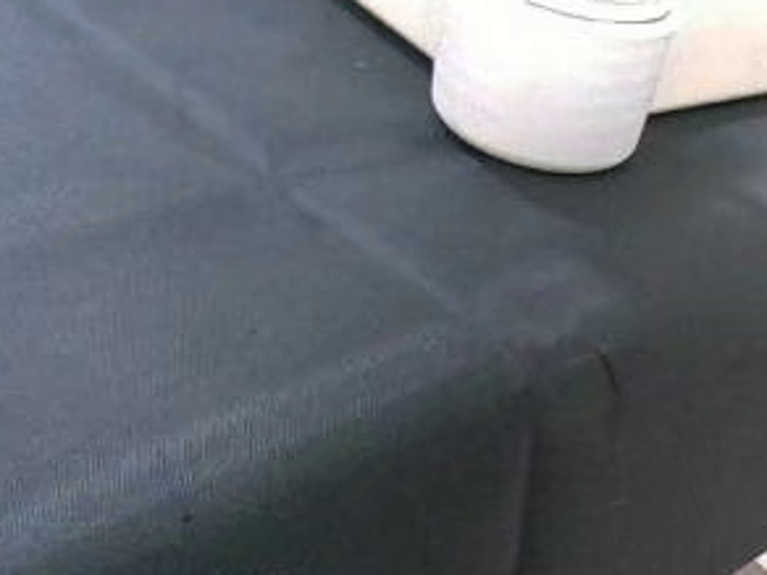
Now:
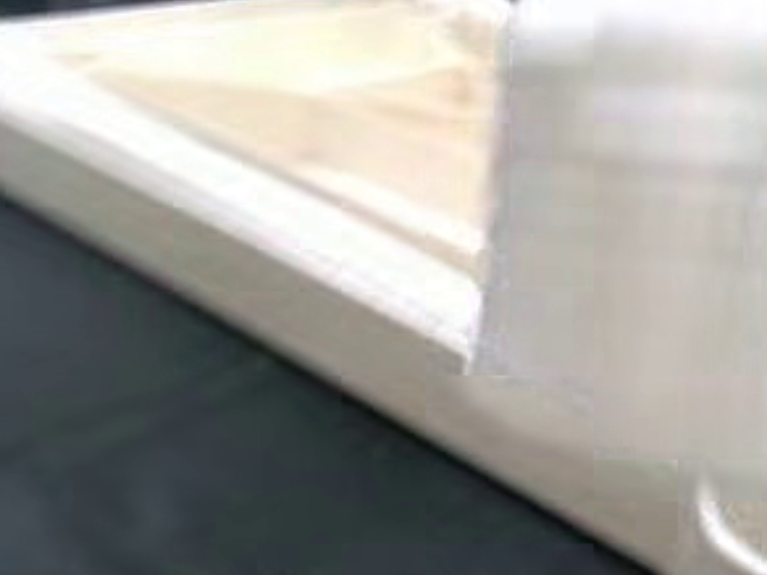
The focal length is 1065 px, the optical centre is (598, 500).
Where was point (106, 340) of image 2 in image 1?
out of view
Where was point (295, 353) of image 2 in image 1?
out of view
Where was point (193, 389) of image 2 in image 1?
out of view
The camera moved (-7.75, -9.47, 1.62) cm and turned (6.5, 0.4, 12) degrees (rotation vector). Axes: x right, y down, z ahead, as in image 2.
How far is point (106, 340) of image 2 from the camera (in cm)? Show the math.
Match in image 1: out of view, so can't triangulate
Depth ≈ 35.0 cm
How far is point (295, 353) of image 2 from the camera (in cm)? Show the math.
Match in image 1: out of view, so can't triangulate
Depth ≈ 35.1 cm
